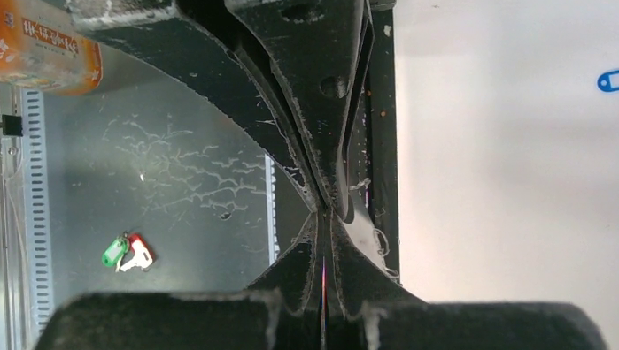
Input: For this image, is the surface at x=549, y=226 less than 80 centimetres away from the camera?
a. No
b. Yes
Output: b
Input: I need to know: is the surface at x=491, y=66 over 30 centimetres from the camera?
a. No
b. Yes
Output: b
Input: How much farther into the scene does the surface at x=602, y=113 lie than the surface at x=204, y=56?
a. 60.3 centimetres
b. 32.6 centimetres
c. 17.6 centimetres
Output: b
Input: In this picture, how far from the camera is the surface at x=409, y=133?
a. 82.3 centimetres
b. 45.3 centimetres
Output: b
Input: how far away is the surface at x=439, y=51 from the surface at x=602, y=113
a. 38.4 centimetres
b. 9.6 centimetres
c. 19.2 centimetres
Output: c
Input: So how far away from us is the surface at x=439, y=51 in this picture?
a. 44.2 centimetres
b. 89.2 centimetres
Output: a
